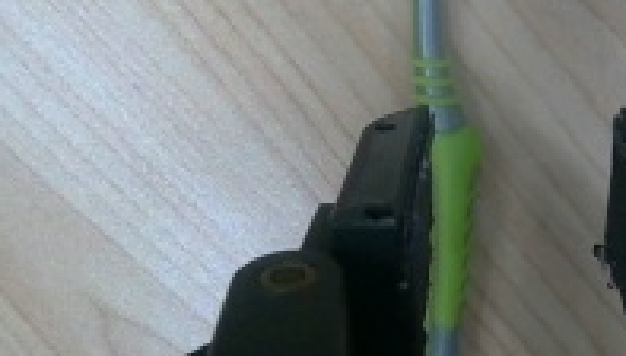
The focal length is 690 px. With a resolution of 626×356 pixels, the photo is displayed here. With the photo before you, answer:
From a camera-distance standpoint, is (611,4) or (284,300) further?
(611,4)

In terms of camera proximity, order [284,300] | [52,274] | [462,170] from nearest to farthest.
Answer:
[284,300]
[462,170]
[52,274]

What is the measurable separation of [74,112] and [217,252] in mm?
39

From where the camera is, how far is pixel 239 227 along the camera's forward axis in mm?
144

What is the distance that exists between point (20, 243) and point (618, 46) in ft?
0.411

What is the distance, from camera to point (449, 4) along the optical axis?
134 mm

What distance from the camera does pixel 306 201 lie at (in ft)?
0.466

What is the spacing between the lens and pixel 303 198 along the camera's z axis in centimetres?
14.2

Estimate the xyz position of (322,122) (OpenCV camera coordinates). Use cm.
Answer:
(0.2, -1.1, 14.0)

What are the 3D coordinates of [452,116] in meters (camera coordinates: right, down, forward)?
(0.027, -0.012, 0.128)

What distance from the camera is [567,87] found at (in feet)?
0.435

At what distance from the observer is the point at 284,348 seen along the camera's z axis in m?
0.064

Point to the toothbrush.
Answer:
(443,150)

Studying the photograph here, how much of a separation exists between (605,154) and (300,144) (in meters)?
0.062

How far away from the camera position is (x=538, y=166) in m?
0.135

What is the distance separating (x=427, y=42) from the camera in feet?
0.418

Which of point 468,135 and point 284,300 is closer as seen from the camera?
point 284,300
